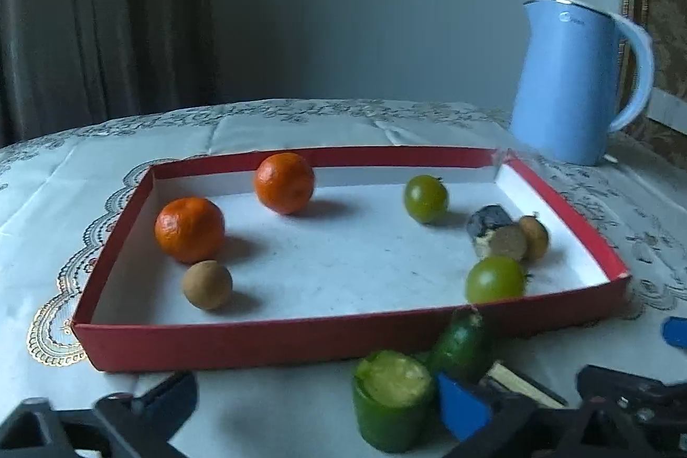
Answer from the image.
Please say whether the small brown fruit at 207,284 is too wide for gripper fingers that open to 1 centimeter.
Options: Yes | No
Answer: Yes
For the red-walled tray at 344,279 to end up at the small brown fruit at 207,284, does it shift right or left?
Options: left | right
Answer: left
